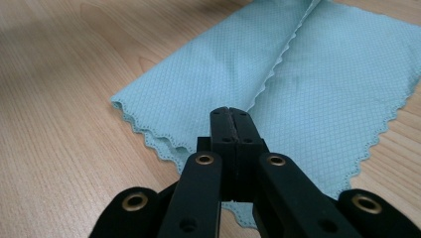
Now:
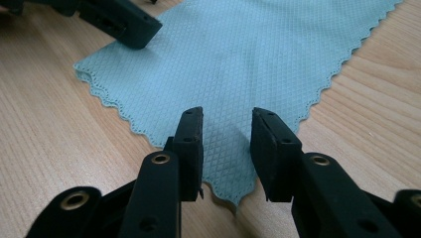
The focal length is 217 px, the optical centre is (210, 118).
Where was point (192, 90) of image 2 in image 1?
hidden
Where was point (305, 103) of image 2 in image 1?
[354, 158]
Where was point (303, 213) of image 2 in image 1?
on the gripper
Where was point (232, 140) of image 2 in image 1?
hidden
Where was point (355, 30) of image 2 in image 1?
[398, 83]
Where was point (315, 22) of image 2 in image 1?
[355, 73]
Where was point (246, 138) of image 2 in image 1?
hidden
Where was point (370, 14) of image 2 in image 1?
[411, 67]
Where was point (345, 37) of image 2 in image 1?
[388, 90]
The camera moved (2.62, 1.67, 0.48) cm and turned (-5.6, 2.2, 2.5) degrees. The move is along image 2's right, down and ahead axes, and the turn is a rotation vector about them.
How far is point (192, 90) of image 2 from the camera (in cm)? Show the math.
Match in image 1: hidden, so can't triangulate
Depth by eye ≈ 13.1 cm
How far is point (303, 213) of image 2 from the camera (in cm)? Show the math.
Match in image 1: it moves with the camera, so can't triangulate
Depth by eye ≈ 6.3 cm
